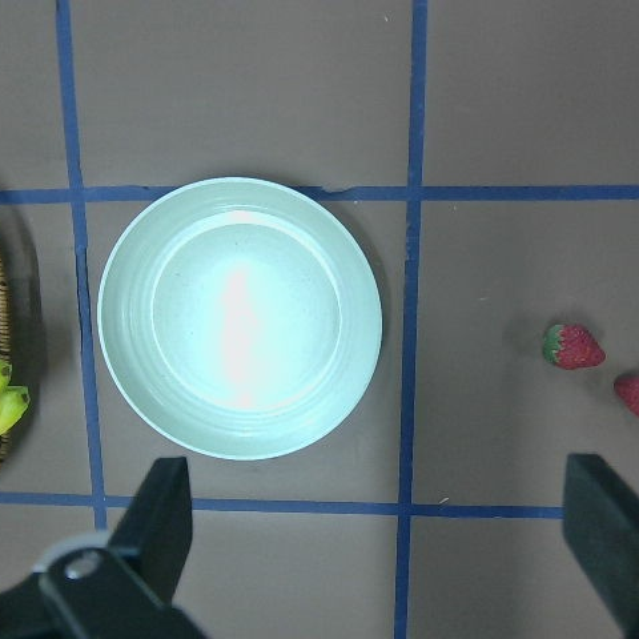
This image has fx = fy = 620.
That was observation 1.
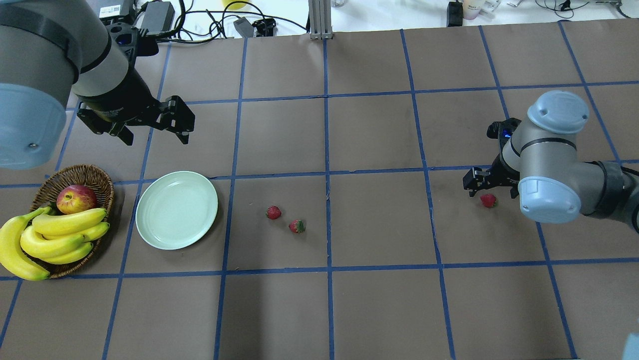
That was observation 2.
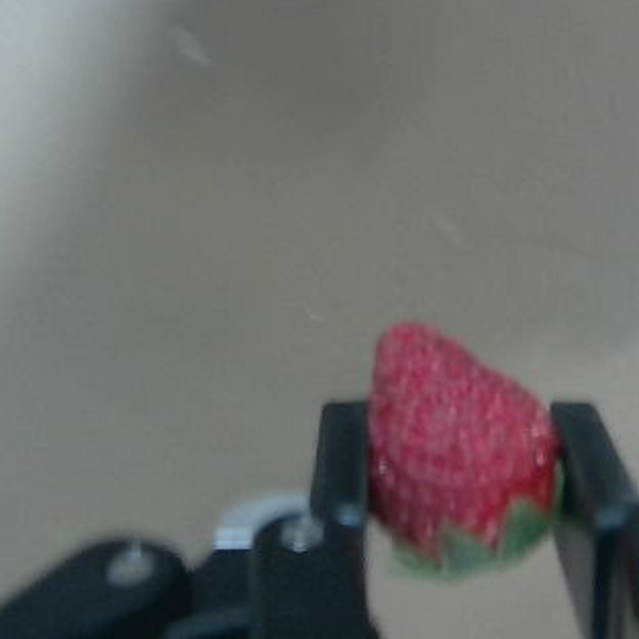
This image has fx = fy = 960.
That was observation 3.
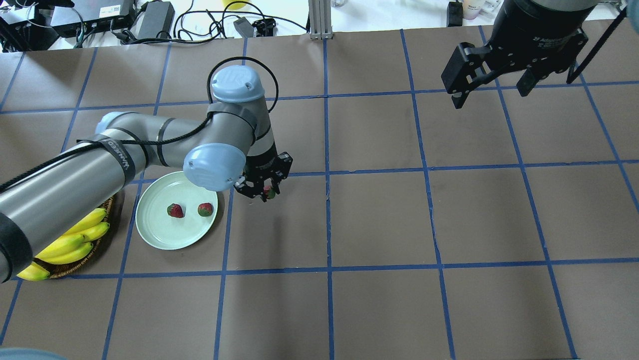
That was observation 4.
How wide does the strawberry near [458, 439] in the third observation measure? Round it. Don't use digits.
three centimetres
